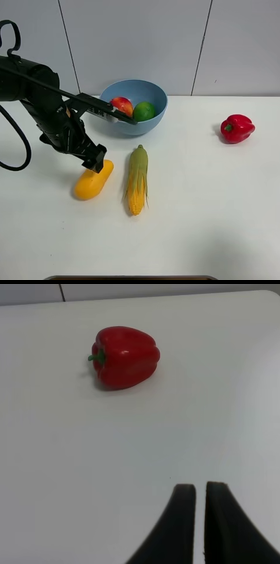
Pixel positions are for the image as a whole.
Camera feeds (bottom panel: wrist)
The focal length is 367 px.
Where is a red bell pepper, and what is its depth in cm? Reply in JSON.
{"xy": [125, 356], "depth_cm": 48.3}
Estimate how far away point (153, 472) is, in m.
0.440
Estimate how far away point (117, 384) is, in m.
0.511
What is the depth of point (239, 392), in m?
0.528
